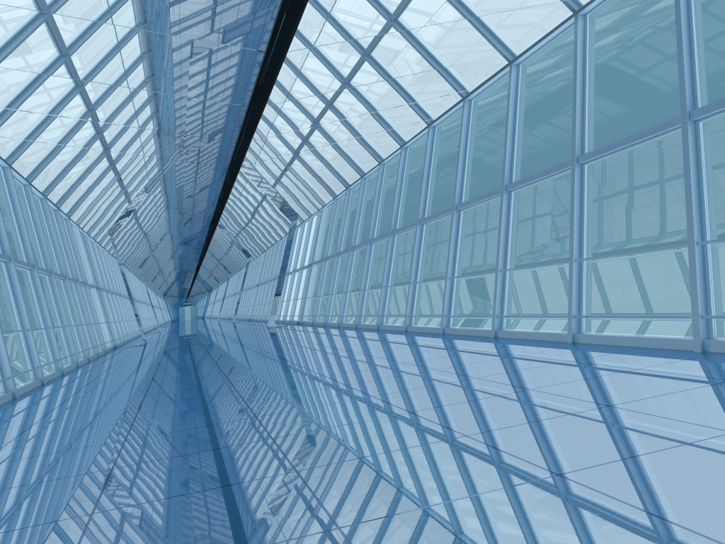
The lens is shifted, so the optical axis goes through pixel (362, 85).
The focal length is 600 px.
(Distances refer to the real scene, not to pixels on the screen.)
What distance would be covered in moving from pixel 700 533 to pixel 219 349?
13.9 meters

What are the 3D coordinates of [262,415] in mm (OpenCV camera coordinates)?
(-834, 2749, 4990)

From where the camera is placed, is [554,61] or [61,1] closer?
[61,1]

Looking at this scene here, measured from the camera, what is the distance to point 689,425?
318 cm

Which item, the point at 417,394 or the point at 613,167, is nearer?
the point at 417,394

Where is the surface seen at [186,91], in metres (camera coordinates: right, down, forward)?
(-2.40, 0.08, 8.17)

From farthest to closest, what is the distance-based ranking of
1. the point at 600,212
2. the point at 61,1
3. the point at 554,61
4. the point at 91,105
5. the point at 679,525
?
1. the point at 554,61
2. the point at 600,212
3. the point at 91,105
4. the point at 61,1
5. the point at 679,525

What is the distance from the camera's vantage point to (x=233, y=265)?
48534 millimetres

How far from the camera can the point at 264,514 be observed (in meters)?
2.62

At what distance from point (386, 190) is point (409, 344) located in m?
25.5

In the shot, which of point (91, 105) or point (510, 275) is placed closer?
point (91, 105)

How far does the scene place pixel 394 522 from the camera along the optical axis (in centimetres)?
235

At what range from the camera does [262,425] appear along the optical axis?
15.0 ft

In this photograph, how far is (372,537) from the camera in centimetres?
223

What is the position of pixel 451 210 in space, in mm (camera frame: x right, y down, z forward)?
(1776, 2495, 11982)

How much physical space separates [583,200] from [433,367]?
9.73ft

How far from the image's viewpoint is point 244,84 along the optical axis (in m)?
7.79

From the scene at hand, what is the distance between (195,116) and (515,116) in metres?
5.40

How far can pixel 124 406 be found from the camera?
21.3ft

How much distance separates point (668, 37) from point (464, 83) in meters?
48.0

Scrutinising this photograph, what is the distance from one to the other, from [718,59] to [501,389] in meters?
56.2

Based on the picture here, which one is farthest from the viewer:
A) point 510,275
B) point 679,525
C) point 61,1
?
point 510,275

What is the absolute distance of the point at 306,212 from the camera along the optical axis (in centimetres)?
2543
